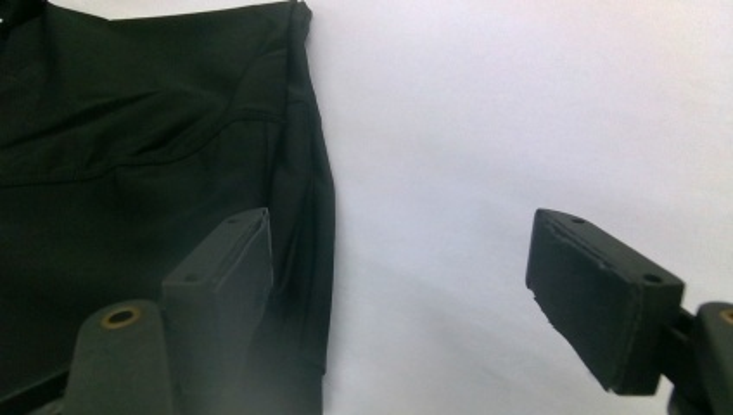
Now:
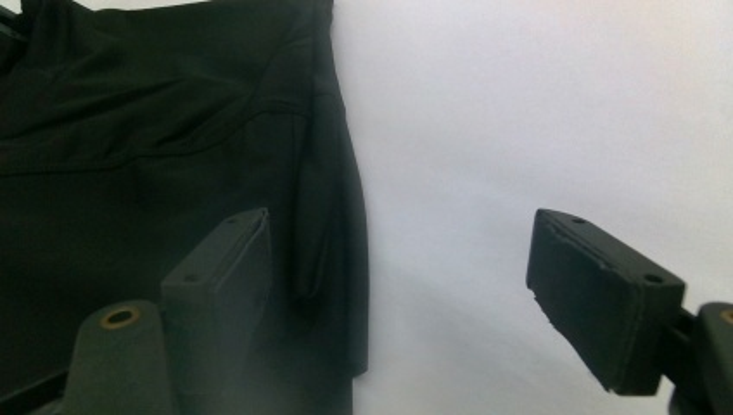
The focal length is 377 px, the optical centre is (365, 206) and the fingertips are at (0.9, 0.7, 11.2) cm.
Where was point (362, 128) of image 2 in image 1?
[336, 133]
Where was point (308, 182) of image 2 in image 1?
[284, 188]
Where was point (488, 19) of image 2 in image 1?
[463, 27]
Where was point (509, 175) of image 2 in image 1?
[494, 176]
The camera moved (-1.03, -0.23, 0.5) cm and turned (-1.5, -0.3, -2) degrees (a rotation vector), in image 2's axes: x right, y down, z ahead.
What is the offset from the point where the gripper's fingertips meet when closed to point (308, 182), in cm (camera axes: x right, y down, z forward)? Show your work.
In image 1: (284, 188)
Lens distortion: small
With the camera's turn undone = (284, 188) rotated by (1.5, 0.3, 2) degrees = (287, 175)
Parallax in x = 287 - 308 = -21 px
Pixels from centre = 287 - 365 = -78 px
Depth = (focal length * move right - pixels from centre * move ahead) / parallax = (377 * (-1.03) - (-78) * 0.5) / (-21) = (-388.31 - (-39)) / (-21) = -349.31 / (-21) = 16.6 cm
Right of the camera = (x - centre x) * depth / focal length = (308 - 365) * 16.6 / 377 = -2.5 cm
Down from the camera = (y - centre y) * depth / focal length = (182 - 206) * 16.6 / 377 = -1.1 cm
From the fingertips = (right, down, depth) - fingertips = (-2.5, -1.1, 16.6) - (0.9, 0.7, 11.2) = (-3.4, -1.8, 5.4) cm
Would closing now pinch that exact spot? no
